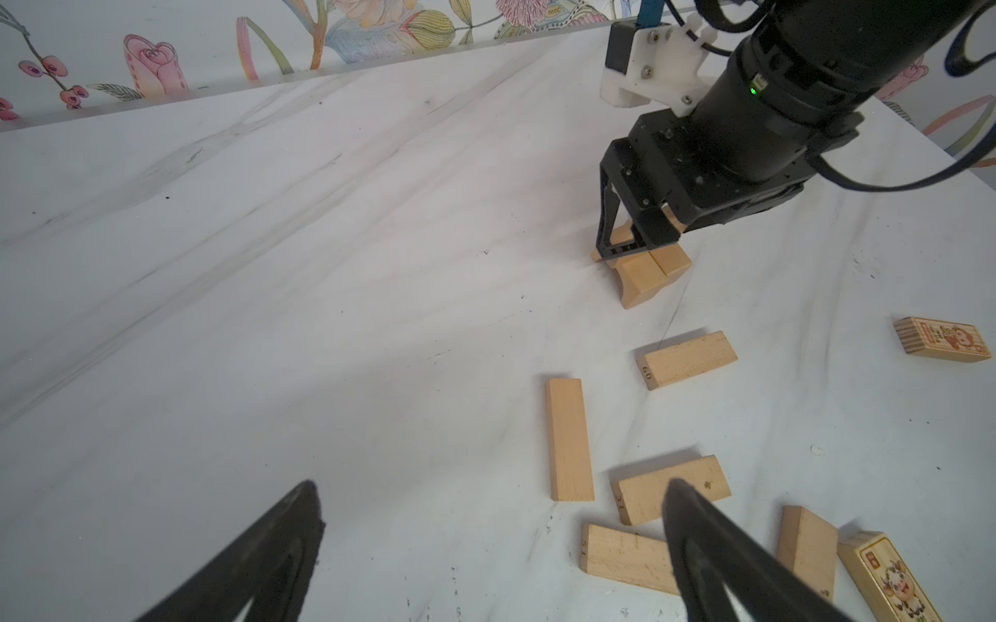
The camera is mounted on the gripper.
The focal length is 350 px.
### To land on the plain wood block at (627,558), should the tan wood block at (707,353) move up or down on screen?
down

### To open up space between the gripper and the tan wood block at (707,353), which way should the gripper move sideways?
left

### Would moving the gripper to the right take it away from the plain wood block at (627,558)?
nope

